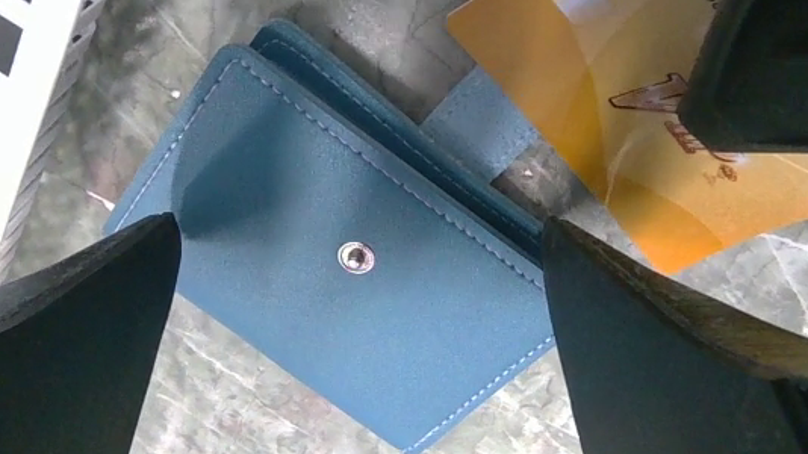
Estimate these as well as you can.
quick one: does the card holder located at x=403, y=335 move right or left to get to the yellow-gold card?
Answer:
right
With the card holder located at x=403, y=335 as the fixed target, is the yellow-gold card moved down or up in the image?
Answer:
down
